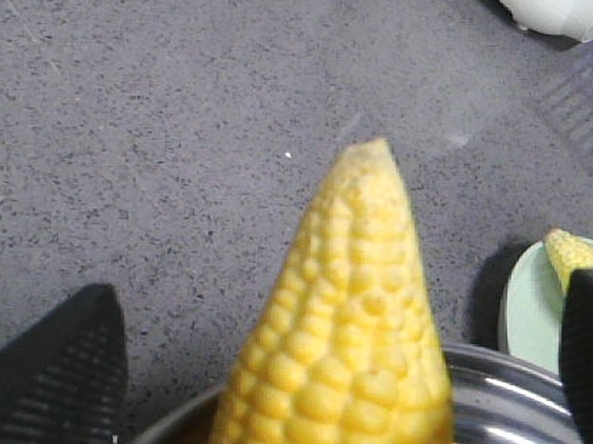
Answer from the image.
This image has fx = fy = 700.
Say whether the point at (166,439) is located less than 70 millimetres from the camera that shot this. Reply YES or NO. Answer: NO
Check: the point at (219,361) nearer than 200 millimetres to camera? Reply YES or NO. Answer: NO
Which has the larger depth value, the point at (546,223) or the point at (325,189)? Answer: The point at (546,223)
How much extra distance from the camera does the point at (160,34) have compared with the point at (303,280) (mm)? Answer: 275 millimetres
How far from the camera would you say the point at (62,396) is (mm)? Answer: 100 millimetres
From the point at (62,396), how far is the point at (325,189) (mm)? Answer: 48 millimetres
